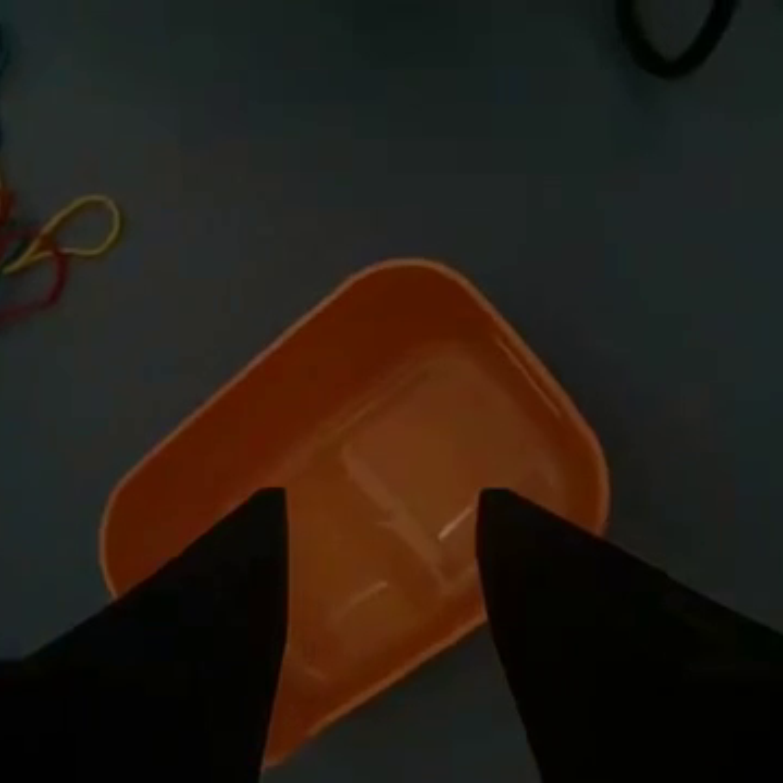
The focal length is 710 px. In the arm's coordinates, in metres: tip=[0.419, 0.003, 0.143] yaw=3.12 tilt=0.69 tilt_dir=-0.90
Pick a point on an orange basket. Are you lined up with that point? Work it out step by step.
Orange basket: pixel (396, 409)
Spot straight below the gripper: (557, 509)
Gap right in the picture ≈ -0.055 m
Gap up in the picture ≈ 0.036 m
Picture right, in the arm's axes = (cos(yaw), sin(yaw)) = (cos(3.12), sin(3.12)) = (-1.000, 0.022)
Picture up, in the arm's axes = (-sin(yaw), cos(yaw)) = (-0.022, -1.000)
Move = gap right * picture right + gap up * picture up = -0.055 * (-1.000, 0.022) + 0.036 * (-0.022, -1.000) = (0.054, -0.037) m
New position = tip + move = (0.419, 0.003) + (0.054, -0.037) = (0.473, -0.034) m
Length of the move = sqrt(0.054^2 + (-0.037)^2) = 0.065 m
Lined up (within 0.02 m)? 0.065 >= 0.02, so no
